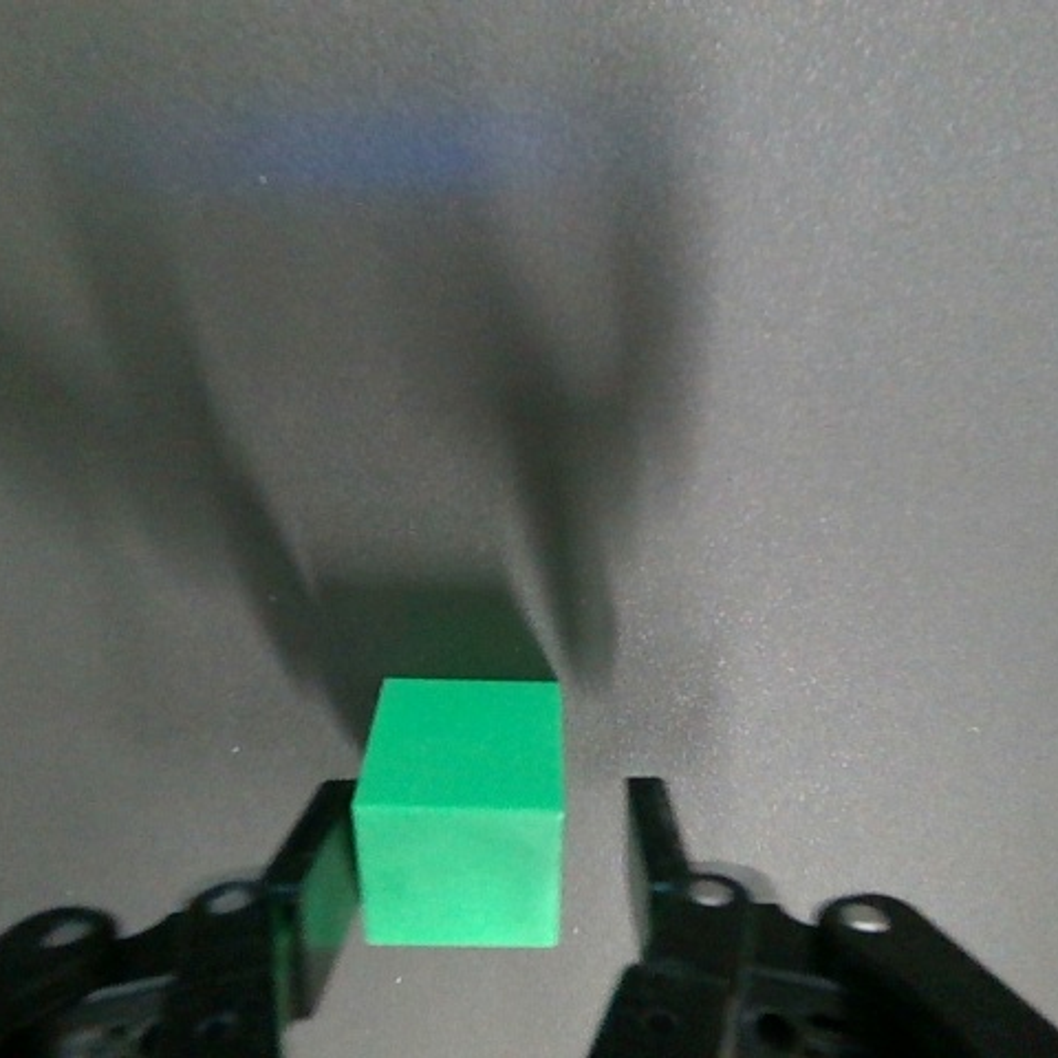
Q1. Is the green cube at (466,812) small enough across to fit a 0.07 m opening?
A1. Yes.

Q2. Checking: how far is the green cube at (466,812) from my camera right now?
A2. Roughly 14 cm.

